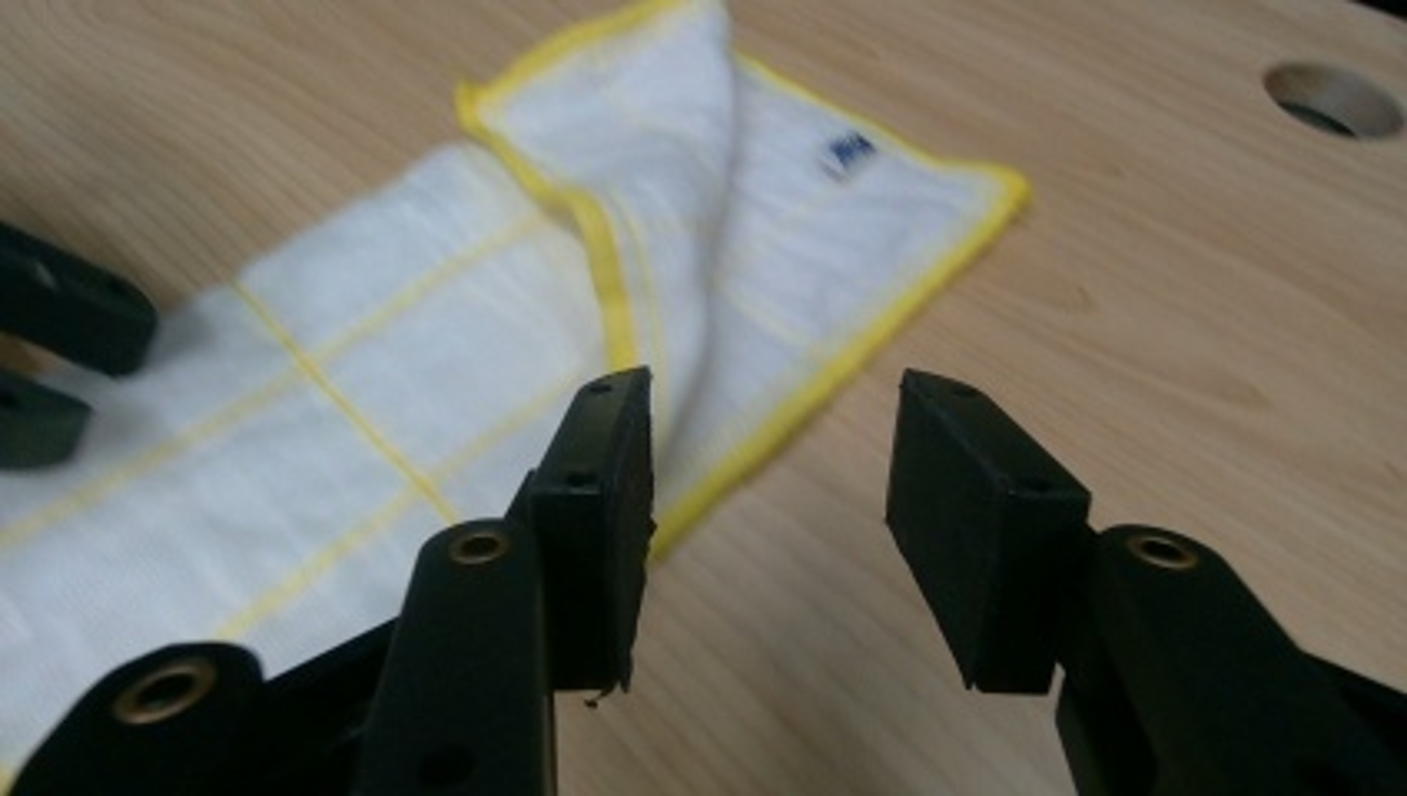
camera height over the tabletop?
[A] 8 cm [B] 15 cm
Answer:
[B] 15 cm
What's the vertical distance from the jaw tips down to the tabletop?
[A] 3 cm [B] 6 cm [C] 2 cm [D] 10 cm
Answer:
[B] 6 cm
